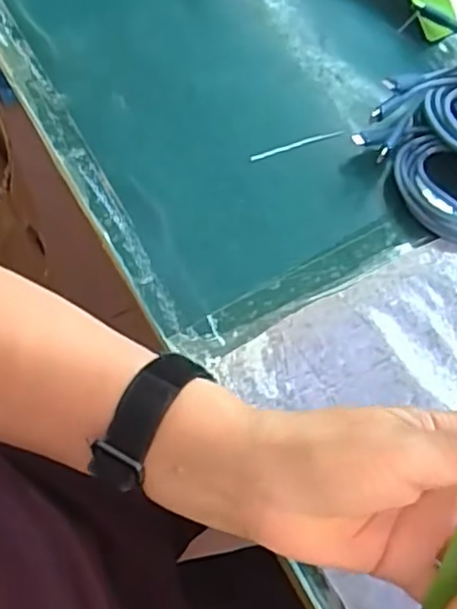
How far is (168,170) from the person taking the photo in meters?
0.446

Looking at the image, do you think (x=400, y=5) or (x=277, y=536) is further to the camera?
(x=400, y=5)

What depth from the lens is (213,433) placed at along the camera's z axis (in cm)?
27.1

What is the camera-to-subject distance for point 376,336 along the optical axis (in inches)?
15.68

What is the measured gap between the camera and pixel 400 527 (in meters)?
0.276

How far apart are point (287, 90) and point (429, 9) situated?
0.118 metres

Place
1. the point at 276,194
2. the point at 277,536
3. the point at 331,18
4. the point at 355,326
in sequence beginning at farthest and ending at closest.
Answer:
the point at 331,18 > the point at 276,194 > the point at 355,326 > the point at 277,536

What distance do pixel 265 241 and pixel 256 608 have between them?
0.280 meters

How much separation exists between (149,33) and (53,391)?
301mm

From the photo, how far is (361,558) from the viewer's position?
0.898ft

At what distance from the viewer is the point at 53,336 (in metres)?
0.305

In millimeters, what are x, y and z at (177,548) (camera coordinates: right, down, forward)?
(-44, 209, 546)

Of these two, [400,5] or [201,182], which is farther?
[400,5]

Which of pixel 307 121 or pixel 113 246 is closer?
pixel 113 246

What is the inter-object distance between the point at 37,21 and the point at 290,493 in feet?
1.338

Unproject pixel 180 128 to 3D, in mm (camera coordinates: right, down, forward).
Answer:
(-34, -120, 458)

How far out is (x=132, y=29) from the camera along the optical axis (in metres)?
0.486

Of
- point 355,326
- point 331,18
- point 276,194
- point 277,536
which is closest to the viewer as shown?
point 277,536

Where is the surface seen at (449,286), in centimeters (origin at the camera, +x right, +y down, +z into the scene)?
(13.8, -1.0, 41.7)

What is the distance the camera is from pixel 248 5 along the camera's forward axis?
502mm

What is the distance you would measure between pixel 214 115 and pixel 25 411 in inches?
10.05

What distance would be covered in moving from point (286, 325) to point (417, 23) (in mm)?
265

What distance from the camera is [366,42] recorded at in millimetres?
502
